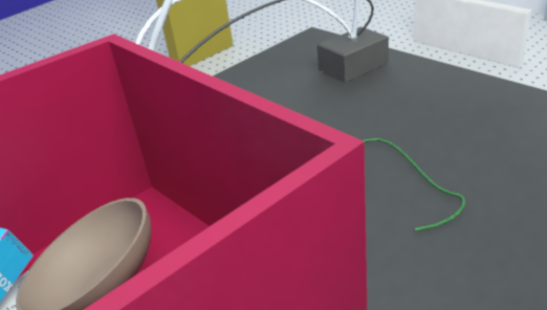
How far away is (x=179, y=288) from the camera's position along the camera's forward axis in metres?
0.276

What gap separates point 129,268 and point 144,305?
0.506 ft

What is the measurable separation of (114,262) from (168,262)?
214 mm

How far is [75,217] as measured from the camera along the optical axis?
565 millimetres

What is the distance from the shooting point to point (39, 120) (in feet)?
1.658

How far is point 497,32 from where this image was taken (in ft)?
8.305

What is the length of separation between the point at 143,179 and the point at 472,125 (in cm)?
38.3

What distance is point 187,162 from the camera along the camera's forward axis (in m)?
0.520

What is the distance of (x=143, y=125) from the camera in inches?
21.82

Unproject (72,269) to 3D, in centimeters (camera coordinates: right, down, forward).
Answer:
(-16.7, 9.6, 48.3)

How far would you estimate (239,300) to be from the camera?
12.29 inches

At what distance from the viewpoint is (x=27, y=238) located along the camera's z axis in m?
0.538

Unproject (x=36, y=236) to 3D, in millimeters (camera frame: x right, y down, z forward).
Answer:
(-220, 76, 543)

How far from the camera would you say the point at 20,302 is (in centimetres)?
43.7

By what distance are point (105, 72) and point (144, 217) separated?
16.5 centimetres

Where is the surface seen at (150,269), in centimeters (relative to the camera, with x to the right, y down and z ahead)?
(-5.8, 5.5, 27.3)
